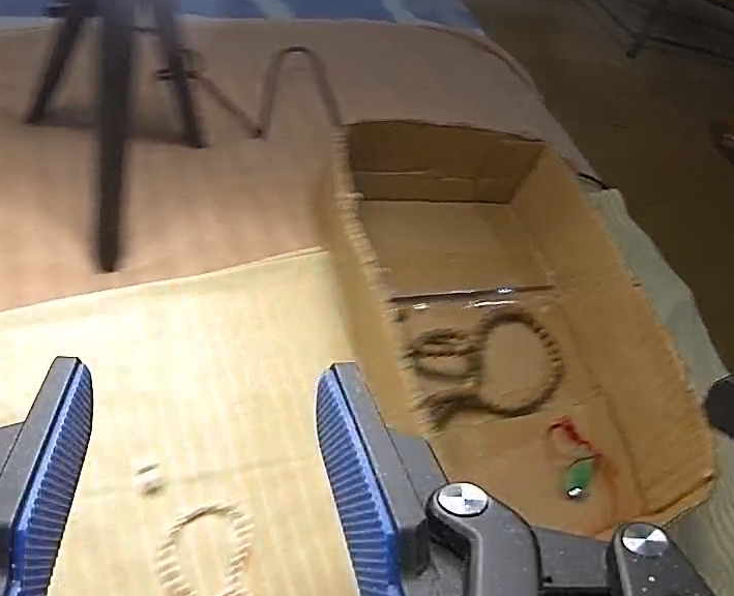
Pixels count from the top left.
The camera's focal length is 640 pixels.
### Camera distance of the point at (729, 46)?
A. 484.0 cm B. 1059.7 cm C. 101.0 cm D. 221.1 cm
D.

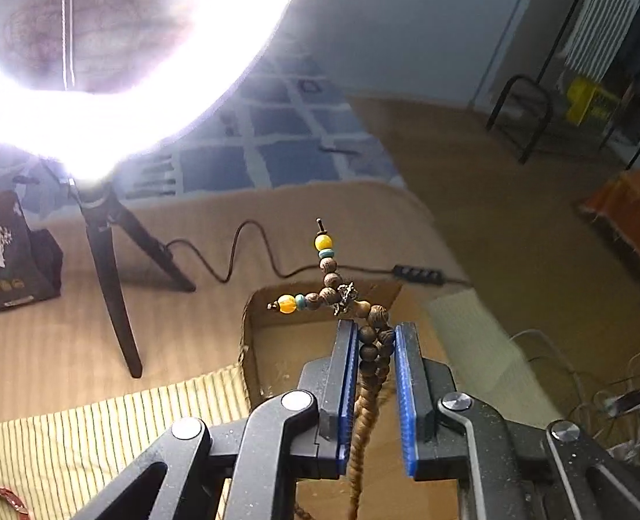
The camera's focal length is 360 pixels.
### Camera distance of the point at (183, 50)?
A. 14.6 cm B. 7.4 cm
A.

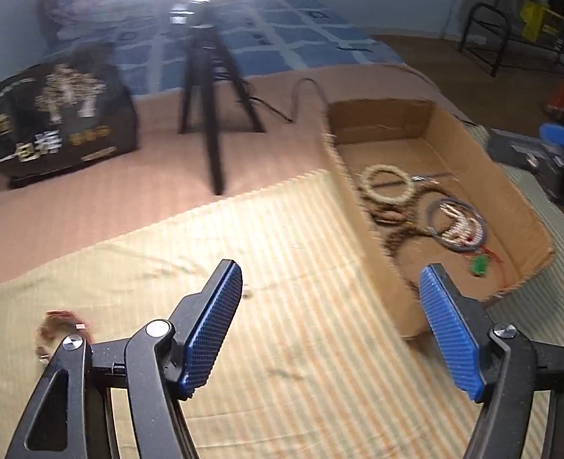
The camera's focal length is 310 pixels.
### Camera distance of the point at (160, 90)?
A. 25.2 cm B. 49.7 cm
B.

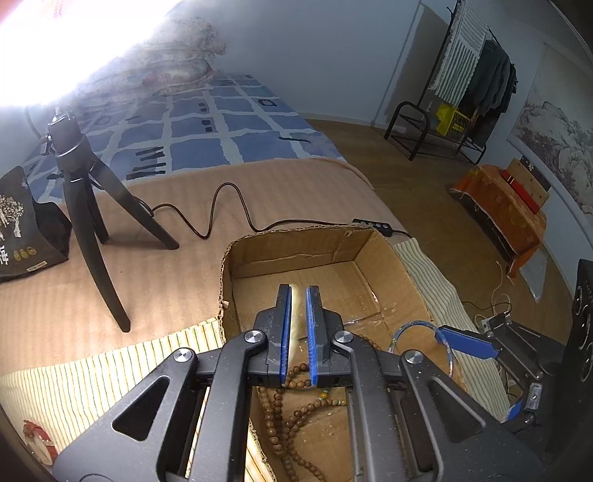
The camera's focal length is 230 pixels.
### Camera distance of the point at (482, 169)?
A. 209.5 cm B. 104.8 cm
B.

